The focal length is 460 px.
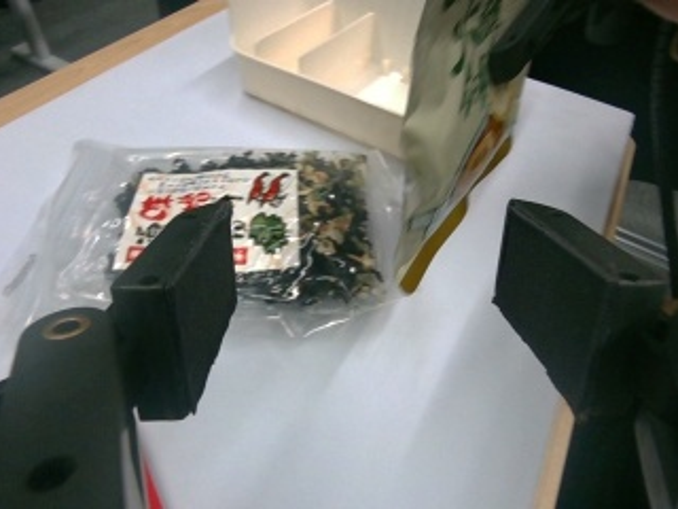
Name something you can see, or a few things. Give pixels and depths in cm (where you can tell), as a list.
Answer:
- lifted packet [458,117]: 19.2 cm
- clear bag [251,213]

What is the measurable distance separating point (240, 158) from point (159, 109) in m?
0.132

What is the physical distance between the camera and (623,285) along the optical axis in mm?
72

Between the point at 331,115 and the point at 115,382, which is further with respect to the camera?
the point at 331,115

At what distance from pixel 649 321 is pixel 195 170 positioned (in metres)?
0.344

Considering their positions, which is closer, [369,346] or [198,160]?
[369,346]

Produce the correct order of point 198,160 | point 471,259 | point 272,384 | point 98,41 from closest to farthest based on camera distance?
point 272,384
point 471,259
point 198,160
point 98,41

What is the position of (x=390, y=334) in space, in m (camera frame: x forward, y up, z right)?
(0.305, -0.053, 0.034)

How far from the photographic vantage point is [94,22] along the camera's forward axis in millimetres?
1961

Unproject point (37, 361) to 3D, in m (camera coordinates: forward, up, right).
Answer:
(0.066, -0.015, -0.043)

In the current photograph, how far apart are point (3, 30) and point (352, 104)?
84.56 inches

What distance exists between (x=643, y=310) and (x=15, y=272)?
1.185 feet

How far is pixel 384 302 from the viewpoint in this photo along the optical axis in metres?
0.320

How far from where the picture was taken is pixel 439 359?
29.5cm

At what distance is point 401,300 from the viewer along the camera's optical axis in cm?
32.3

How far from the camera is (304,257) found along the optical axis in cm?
30.7

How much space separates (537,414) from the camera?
277 mm

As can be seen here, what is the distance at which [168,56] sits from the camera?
1.685 feet
